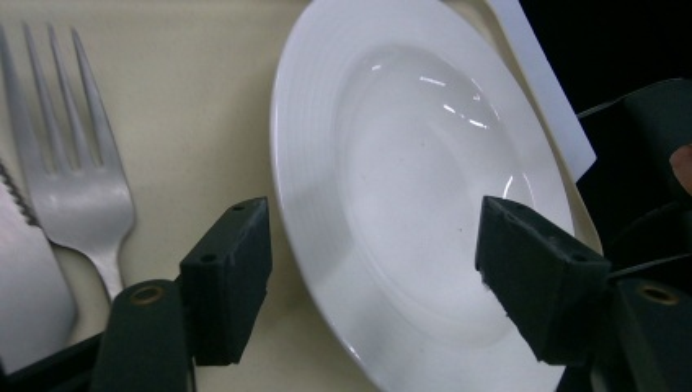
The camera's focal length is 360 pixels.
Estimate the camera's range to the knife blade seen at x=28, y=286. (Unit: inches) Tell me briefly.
Roughly 3.7 inches.
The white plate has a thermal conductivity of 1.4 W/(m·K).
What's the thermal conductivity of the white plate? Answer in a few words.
1.4 W/(m·K)
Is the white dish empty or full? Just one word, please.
Empty
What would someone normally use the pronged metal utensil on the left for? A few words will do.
Picking up and eating food
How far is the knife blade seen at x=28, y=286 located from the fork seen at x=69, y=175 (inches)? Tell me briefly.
My estimate is 1.3 inches.
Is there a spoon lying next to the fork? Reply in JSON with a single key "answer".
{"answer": "no"}
